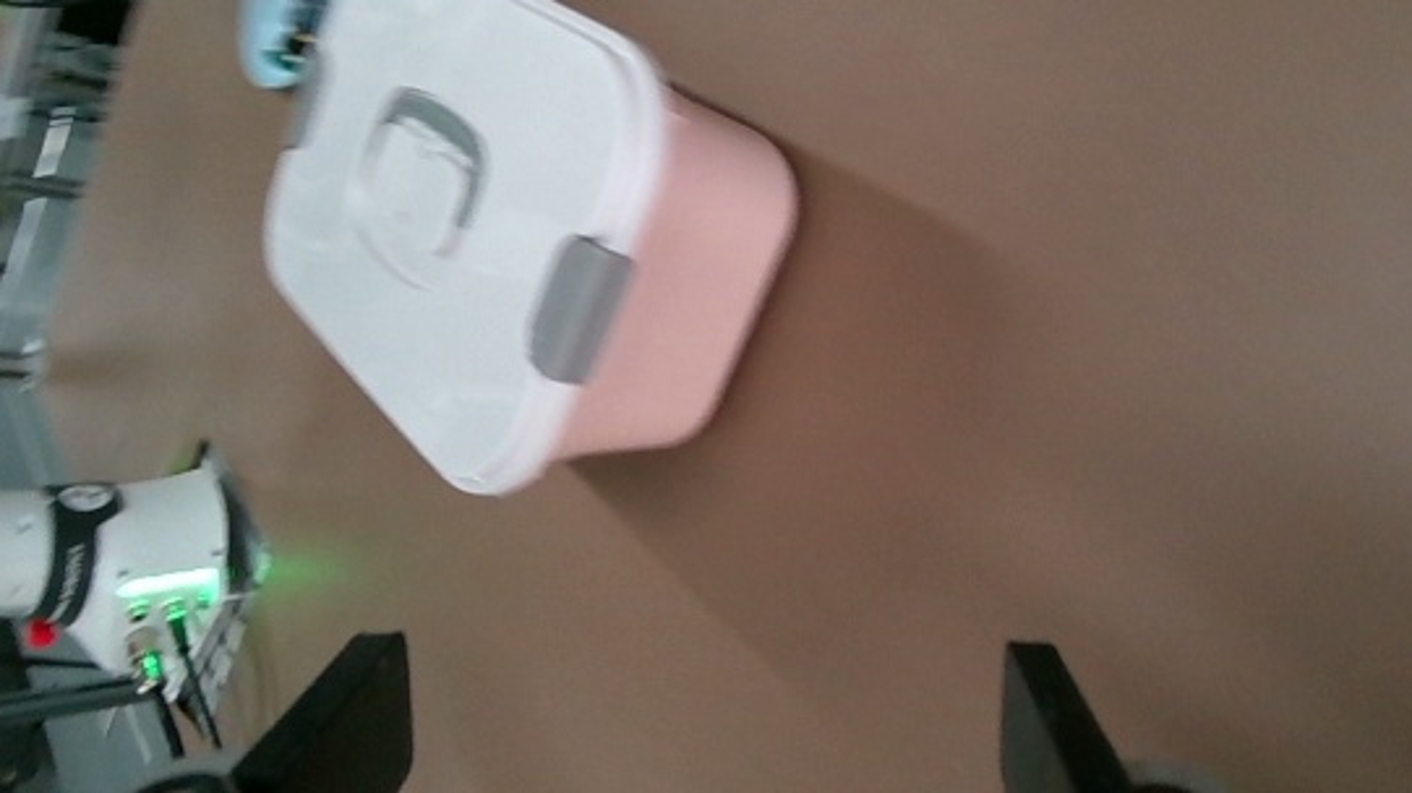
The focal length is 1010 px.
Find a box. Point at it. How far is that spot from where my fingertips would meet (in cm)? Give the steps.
Where the fingertips would meet: pixel (715, 663), depth ≈ 16.4 cm
Box: pixel (465, 243), depth ≈ 51.3 cm
Ahead = object depth − fingertip depth = 51.3 − 16.4 = 34.9 cm
Right of the fingertips ≈ -14.9 cm
Down from the fingertips ≈ -8.6 cm
Distance = √(ahead² + right² + down²) = √(34.9² + (-14.9)² + (-8.6)²) = 38.9 cm
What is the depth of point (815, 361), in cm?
55.2
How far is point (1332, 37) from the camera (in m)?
0.408
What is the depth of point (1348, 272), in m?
0.394
